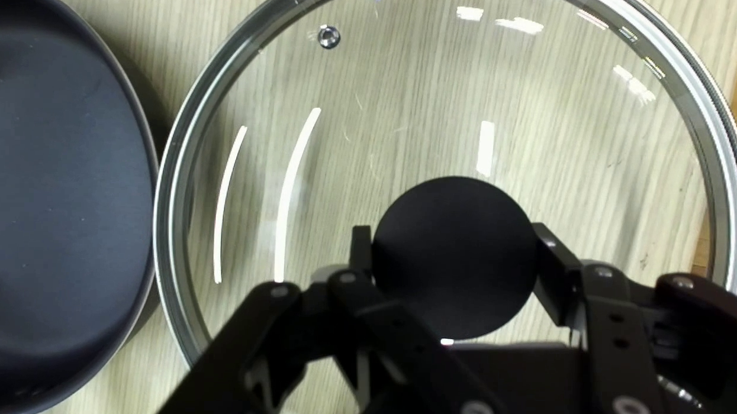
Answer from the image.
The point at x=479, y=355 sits 4 in from the camera.
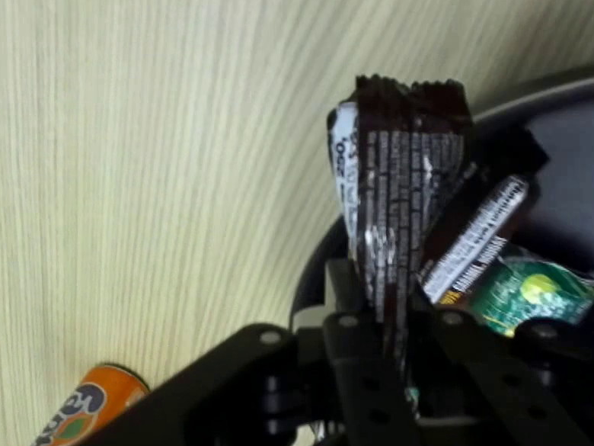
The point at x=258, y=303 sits 13 in from the camera.
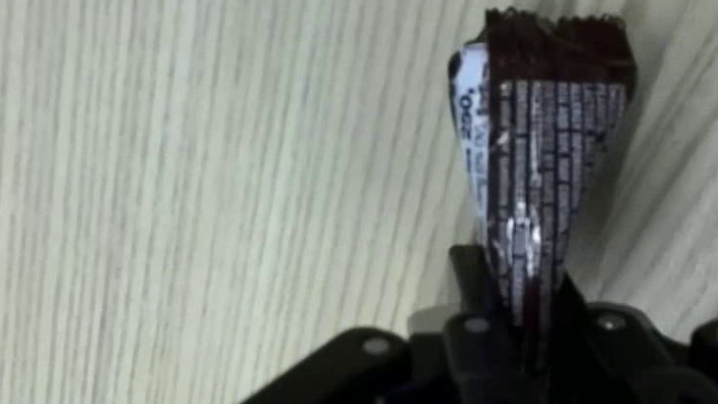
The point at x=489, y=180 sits 5 in from the camera.
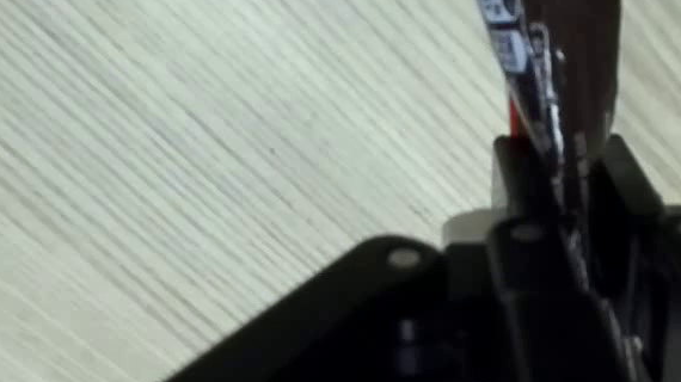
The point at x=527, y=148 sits 6 in from the camera.
